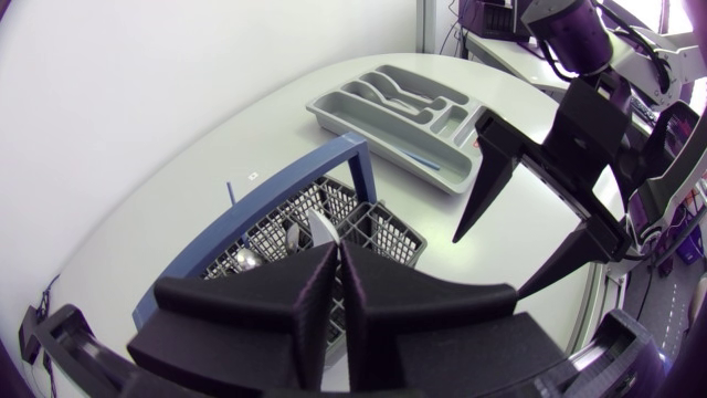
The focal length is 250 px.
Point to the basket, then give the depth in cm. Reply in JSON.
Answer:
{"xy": [381, 227], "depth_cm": 22.5}

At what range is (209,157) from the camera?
1.732 feet

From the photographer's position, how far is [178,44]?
0.43 meters

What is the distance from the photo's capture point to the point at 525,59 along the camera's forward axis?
80.8cm

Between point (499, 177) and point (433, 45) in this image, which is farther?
point (433, 45)

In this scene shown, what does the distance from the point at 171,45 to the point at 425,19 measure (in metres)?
0.81

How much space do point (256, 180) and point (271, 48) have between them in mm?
425

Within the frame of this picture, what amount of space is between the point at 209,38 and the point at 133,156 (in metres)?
0.35

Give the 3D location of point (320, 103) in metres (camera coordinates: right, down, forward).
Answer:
(-0.049, -0.170, 0.532)

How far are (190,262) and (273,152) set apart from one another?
414 mm

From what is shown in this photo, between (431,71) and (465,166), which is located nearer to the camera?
(465,166)

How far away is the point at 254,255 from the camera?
19.9cm

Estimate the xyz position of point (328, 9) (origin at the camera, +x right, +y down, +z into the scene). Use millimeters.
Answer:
(-49, -574, 699)

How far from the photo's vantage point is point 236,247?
23.2cm

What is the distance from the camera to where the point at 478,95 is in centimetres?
59.5

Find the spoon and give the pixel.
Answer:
[320, 229]

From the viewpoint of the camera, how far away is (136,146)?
0.46 metres

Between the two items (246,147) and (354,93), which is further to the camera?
(354,93)

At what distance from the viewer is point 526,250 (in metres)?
0.30
